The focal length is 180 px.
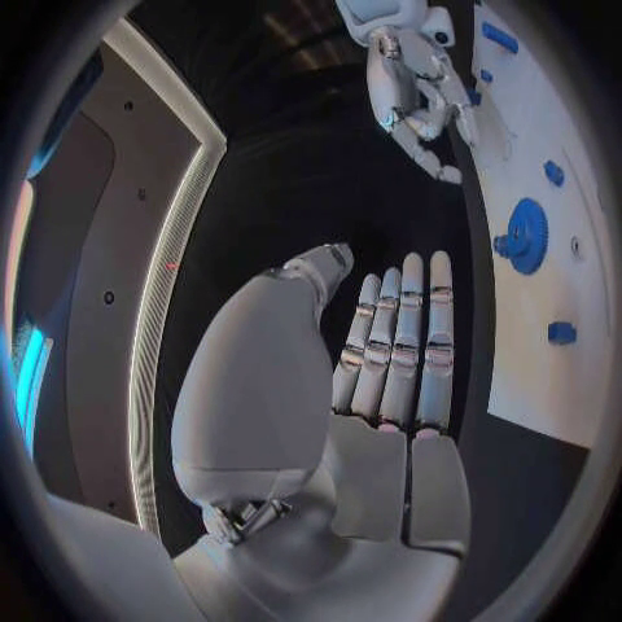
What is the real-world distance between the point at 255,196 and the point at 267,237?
0.941 ft

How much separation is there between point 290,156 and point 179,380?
1.23m

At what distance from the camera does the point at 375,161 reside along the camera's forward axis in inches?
24.42

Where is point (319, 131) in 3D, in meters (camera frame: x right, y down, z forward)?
(0.027, -0.809, 0.791)

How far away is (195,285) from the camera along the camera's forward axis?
0.92m

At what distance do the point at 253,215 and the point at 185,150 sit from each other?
110.2 cm

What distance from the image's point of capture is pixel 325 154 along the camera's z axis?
73.1cm

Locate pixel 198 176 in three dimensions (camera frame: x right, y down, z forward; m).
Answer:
(-0.992, -0.924, 1.143)

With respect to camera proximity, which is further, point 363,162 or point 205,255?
point 205,255

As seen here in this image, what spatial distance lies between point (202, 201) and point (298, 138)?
34.51 inches

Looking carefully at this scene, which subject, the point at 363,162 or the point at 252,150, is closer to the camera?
the point at 363,162

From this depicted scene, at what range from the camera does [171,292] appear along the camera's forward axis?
105.2 cm

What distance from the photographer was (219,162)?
4.014 feet

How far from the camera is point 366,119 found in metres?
0.69

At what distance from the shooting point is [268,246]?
73.9 cm

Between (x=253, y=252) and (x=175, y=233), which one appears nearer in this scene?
(x=253, y=252)

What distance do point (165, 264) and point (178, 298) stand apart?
0.28 m

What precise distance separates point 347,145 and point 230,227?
2.354 feet

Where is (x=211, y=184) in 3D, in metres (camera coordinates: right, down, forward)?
(-0.845, -0.836, 1.158)

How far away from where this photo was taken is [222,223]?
0.94m

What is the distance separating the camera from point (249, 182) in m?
0.93
